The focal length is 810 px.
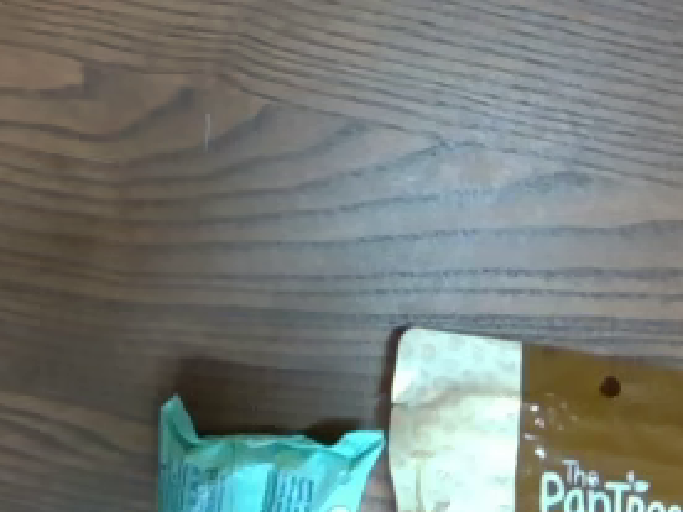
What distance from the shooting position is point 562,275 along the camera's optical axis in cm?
30.3

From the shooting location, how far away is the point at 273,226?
11.47 inches

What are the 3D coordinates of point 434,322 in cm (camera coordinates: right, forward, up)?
(3.3, 29.8, -2.5)

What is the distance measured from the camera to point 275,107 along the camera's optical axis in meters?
0.290

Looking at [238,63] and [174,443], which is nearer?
[174,443]

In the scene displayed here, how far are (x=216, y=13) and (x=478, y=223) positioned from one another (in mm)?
121

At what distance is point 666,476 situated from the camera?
0.934 ft

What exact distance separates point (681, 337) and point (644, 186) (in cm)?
5.8

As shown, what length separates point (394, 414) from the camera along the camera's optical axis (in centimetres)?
28.3

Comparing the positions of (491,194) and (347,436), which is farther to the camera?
(491,194)

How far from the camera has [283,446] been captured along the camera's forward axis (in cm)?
26.6

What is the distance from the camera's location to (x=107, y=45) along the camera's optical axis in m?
0.284

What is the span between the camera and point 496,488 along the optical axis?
0.272 meters

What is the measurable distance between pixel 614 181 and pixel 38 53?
214mm

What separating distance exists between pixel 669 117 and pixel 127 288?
0.680 ft

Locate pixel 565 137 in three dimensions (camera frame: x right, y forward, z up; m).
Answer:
(0.081, 0.301, 0.043)

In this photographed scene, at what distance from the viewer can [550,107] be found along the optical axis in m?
0.300

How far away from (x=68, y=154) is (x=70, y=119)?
0.49 inches

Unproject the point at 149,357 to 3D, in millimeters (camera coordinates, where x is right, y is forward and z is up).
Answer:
(-70, 289, -37)

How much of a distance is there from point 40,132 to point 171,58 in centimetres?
5.4
